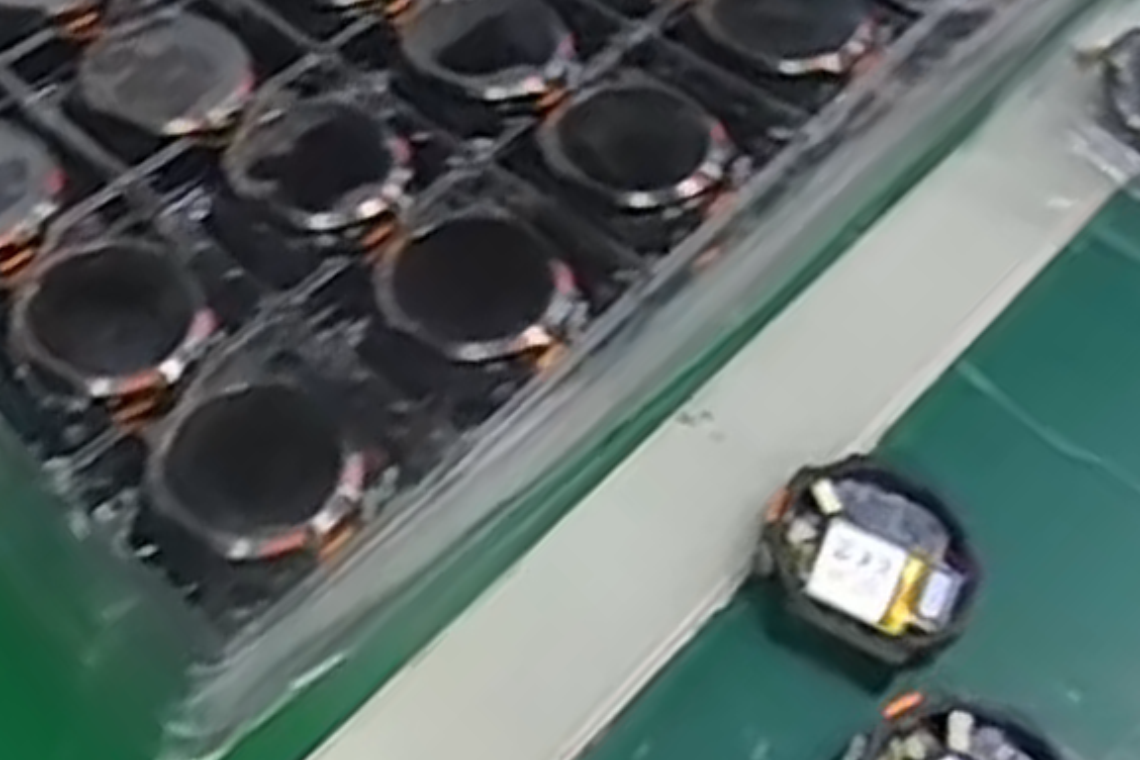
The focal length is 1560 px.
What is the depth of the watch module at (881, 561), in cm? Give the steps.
Edge pixels: (771, 504), (969, 610)
Physical size ~ 5.4 cm
Apparent size = sqrt((969 - 771)**2 + (610 - 504)**2) = 225 px
Depth = focal length * physical size / apparent size = 1560 * 5.4 / 225 = 37.4 cm
